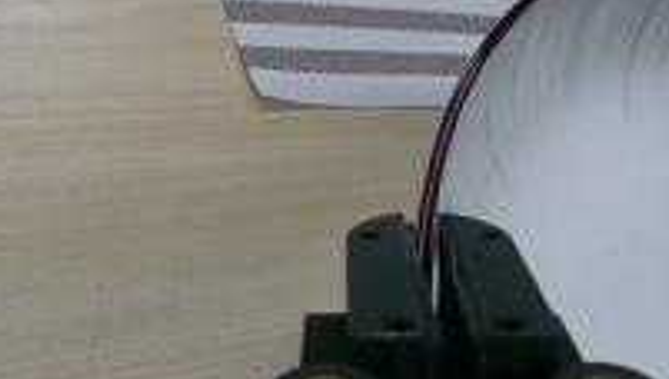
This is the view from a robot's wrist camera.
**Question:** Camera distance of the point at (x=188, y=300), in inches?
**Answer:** Maybe 6.8 inches.

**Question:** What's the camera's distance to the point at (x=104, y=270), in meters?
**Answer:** Close to 0.171 meters.

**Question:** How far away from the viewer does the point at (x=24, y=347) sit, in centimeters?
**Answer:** 15.5 centimeters from the camera.

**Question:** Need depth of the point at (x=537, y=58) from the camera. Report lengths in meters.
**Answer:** Looks like 0.169 meters.

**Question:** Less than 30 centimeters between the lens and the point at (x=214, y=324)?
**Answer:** Yes

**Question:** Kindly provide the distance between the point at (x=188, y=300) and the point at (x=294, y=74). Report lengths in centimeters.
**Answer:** Approximately 8.8 centimeters.

